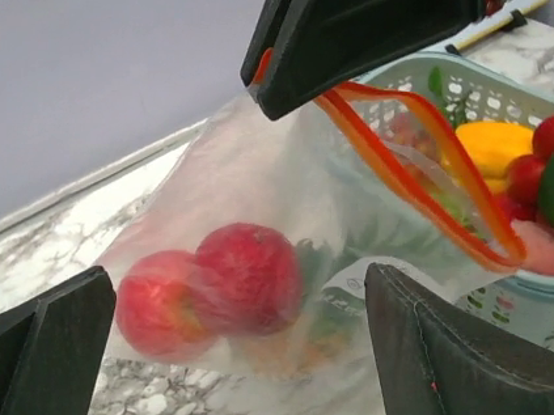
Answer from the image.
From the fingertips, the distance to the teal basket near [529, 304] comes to 11.6 inches.
